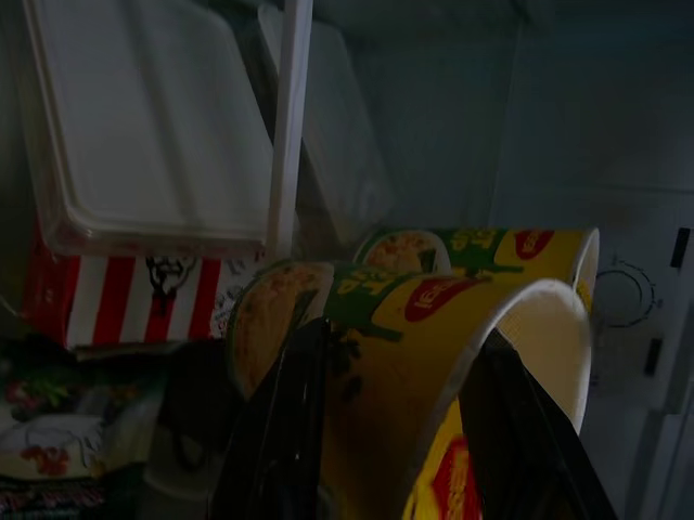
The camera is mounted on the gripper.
Does pixel <547, 256> fall at a range of less than 30 cm from the camera?

yes

Please report the distance between the lens and the yellow paper noodle cup at <434, 358>. I need it in centimeters.

8.3 cm

For this image, is the camera closer to pixel <392, 285> or not, when compared with pixel <387, 385>?

no

Camera distance of pixel <566, 428>? I need it in centimeters.

7.2 cm

which of pixel <62, 399> and pixel <365, 146> does the camera see from farther away

pixel <365, 146>

Pixel <387, 385> from pixel <523, 408>, distance? I need it in centimeters.

2.5 cm

Estimate the distance from the camera to pixel <523, 408>. I need it in centimeters.

7.3 cm

